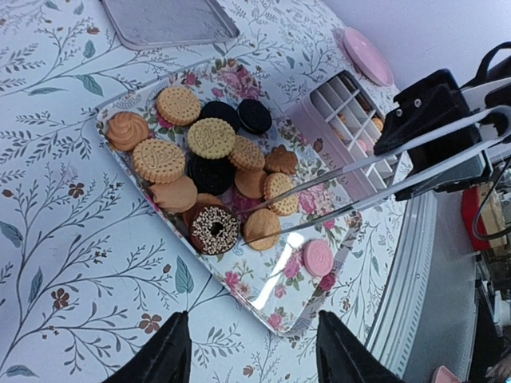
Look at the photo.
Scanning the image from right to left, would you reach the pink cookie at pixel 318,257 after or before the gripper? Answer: Before
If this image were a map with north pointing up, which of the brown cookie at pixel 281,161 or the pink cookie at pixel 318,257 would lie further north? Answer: The brown cookie
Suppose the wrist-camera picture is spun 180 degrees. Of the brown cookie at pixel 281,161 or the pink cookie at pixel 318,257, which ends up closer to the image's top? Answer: The pink cookie
